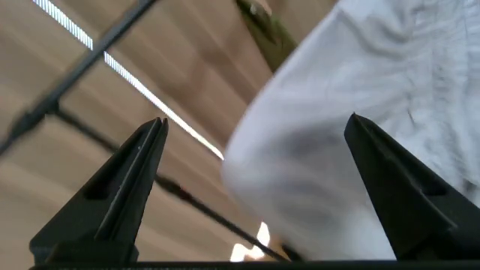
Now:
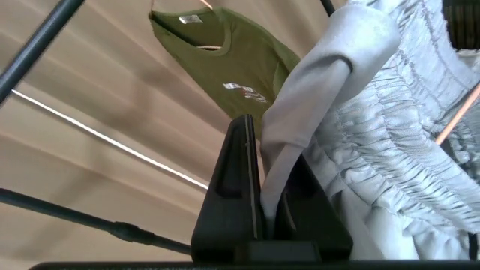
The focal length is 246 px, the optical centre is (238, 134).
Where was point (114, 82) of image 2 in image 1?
[177, 55]
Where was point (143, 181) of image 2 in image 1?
[182, 150]
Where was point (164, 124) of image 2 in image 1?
[211, 102]
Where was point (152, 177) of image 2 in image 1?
[191, 148]
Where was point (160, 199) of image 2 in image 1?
[193, 169]
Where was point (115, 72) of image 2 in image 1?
[180, 46]
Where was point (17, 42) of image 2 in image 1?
[110, 7]
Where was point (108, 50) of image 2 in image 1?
[179, 26]
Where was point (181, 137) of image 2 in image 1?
[224, 117]
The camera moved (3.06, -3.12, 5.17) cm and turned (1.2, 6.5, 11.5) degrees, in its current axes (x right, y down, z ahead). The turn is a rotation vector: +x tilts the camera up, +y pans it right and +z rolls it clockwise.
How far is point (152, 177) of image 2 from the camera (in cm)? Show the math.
In image 1: (191, 148)
Lens distortion: small
With the camera's turn undone = (191, 148) rotated by (-1.2, -6.5, -11.5) degrees = (166, 166)
Parallax in x = 166 - 152 = 14 px
Pixels from centre = 166 - 238 = -72 px
Depth = (focal length × move right - pixels from centre × move ahead) / parallax = (246 × 3.06 - (-72) × 5.17) / 14 = (752.76 - (-372.24)) / 14 = 1125 / 14 = 80.4 cm
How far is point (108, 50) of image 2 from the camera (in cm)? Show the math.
In image 1: (179, 26)
Lens distortion: small
With the camera's turn undone = (179, 26) rotated by (-1.2, -6.5, -11.5) degrees = (129, 45)
Parallax in x = 129 - 108 = 21 px
Pixels from centre = 129 - 238 = -109 px
Depth = (focal length × move right - pixels from centre × move ahead) / parallax = (246 × 3.06 - (-109) × 5.17) / 21 = (752.76 - (-563.53)) / 21 = 1316.29 / 21 = 62.7 cm
